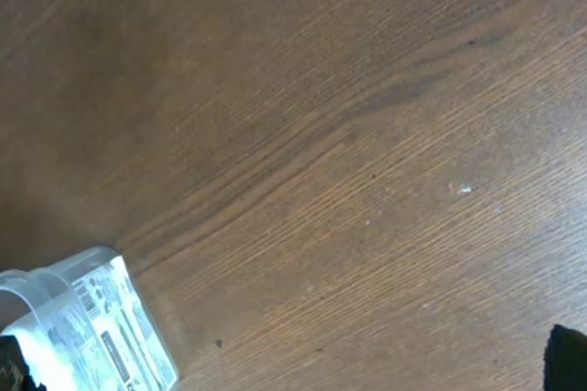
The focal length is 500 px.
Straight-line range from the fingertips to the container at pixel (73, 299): 0.209 m.
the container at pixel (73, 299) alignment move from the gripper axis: Left: 0.106 m / down: 0.101 m.
